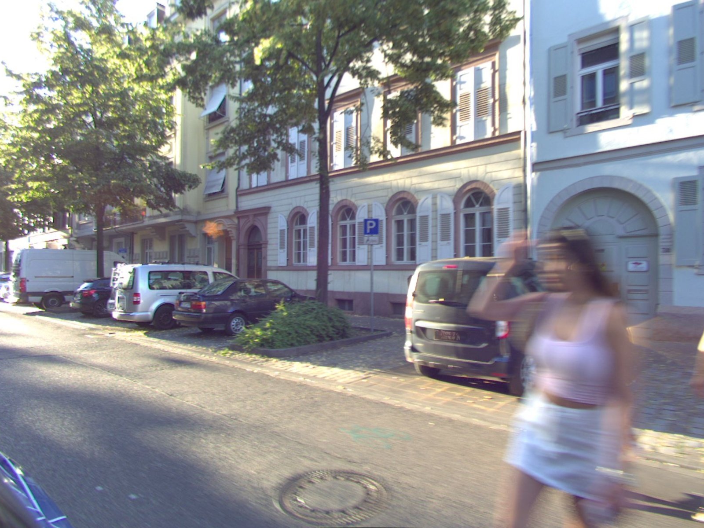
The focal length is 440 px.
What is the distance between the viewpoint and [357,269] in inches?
622

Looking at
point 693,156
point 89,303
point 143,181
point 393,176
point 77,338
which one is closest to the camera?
point 693,156

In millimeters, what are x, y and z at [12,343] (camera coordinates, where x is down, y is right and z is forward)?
(1744, -7606, 10182)

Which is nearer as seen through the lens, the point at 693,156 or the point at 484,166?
the point at 693,156

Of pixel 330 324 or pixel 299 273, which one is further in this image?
pixel 299 273

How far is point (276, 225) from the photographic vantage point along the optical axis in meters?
19.1

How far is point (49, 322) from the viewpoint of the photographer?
15.7m

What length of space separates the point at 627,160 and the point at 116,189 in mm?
16568

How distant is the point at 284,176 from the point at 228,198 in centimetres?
451

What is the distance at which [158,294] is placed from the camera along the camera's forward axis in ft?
40.7

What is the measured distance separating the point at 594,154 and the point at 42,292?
70.3 ft

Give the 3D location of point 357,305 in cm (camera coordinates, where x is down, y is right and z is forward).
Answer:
(145, 20, 1577)

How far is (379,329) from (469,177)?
17.1 feet

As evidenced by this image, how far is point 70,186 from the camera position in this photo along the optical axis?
59.2 feet

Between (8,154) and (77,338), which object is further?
(8,154)

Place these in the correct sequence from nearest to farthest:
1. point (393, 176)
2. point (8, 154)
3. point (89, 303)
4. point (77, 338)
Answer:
point (77, 338), point (393, 176), point (89, 303), point (8, 154)

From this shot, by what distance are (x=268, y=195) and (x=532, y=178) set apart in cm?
1171

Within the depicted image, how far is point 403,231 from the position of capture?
14.6 m

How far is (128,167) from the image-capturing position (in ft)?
61.6

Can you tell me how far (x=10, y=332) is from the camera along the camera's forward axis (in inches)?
497

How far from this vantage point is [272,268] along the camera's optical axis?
19.2 metres

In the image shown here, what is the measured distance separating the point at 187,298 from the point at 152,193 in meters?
8.12

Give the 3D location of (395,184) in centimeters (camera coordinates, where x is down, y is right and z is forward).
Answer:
(-262, 148, 1474)
